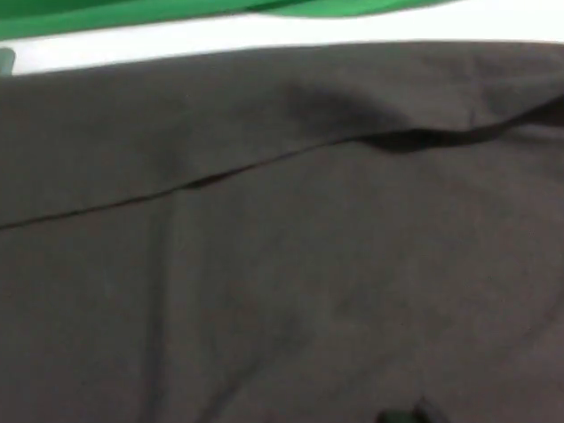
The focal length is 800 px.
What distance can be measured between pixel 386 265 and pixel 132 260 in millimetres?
141

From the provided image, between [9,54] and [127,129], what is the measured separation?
0.133m

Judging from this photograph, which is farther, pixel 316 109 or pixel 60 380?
pixel 316 109

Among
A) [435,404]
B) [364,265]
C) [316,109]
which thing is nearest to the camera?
[435,404]

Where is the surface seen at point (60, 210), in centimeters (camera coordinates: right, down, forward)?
(-13.3, -0.1, 47.8)

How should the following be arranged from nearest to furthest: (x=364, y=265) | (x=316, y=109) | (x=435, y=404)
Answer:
(x=435, y=404) < (x=364, y=265) < (x=316, y=109)

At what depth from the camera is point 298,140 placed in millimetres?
482

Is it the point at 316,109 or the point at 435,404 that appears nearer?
the point at 435,404

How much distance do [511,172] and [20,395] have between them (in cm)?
28.6

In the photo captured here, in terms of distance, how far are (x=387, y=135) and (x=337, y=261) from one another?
8.9cm

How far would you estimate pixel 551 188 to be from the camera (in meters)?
0.439

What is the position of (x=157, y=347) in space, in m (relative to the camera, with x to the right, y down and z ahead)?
(-0.065, 0.071, 0.414)

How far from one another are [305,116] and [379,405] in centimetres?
18.4

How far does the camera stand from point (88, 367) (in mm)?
413

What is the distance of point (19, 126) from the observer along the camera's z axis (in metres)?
0.527

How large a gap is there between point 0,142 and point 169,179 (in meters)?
0.128

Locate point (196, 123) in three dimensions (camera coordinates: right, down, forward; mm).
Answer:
(-53, -54, 502)

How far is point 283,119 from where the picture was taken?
49.0cm

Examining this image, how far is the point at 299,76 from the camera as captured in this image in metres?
0.499

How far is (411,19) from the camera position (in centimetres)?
53.0

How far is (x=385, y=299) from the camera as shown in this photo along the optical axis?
413 millimetres

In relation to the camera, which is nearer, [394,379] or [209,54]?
[394,379]

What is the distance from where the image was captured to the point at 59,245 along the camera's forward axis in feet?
1.520
